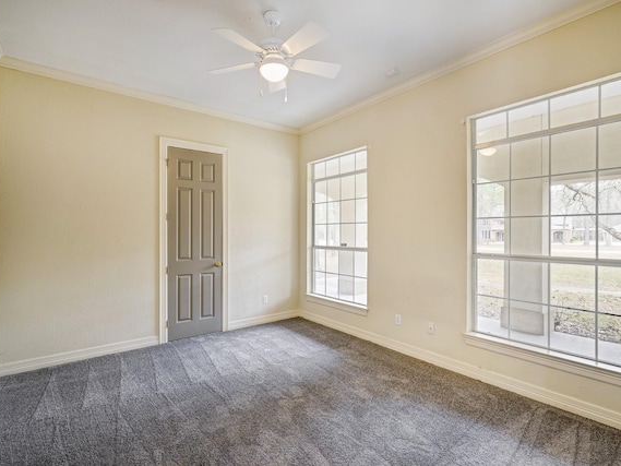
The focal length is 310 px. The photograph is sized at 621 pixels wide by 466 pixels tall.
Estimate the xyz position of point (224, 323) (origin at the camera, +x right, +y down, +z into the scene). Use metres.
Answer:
(-1.19, 1.24, 4.24)

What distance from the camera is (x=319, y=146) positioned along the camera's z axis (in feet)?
15.5

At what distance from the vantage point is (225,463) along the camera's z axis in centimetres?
183

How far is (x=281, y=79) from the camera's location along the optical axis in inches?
92.3

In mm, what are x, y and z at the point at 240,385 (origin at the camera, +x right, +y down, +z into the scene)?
(-629, 1366, 2765)

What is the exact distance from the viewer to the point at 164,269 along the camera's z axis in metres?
3.74

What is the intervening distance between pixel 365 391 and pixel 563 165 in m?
2.46

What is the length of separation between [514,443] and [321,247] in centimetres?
321

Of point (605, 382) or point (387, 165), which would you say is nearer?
point (605, 382)

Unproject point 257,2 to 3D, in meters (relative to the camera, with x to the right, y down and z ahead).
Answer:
(-0.39, -1.66, 2.23)

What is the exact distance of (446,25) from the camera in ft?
8.35

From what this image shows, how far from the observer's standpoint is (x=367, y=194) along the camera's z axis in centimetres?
401

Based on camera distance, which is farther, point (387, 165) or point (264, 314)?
point (264, 314)

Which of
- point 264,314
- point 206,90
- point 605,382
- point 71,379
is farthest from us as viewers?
point 264,314

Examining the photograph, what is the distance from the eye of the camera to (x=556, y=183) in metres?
2.63

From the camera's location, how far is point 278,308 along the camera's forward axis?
4843 millimetres

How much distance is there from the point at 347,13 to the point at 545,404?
133 inches

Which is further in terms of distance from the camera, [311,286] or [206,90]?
[311,286]

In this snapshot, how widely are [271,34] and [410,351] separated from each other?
3385 millimetres

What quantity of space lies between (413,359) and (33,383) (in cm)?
363

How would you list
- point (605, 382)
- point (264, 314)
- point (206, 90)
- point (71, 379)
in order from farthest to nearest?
point (264, 314), point (206, 90), point (71, 379), point (605, 382)

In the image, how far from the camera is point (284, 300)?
193 inches

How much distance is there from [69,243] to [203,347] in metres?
1.82
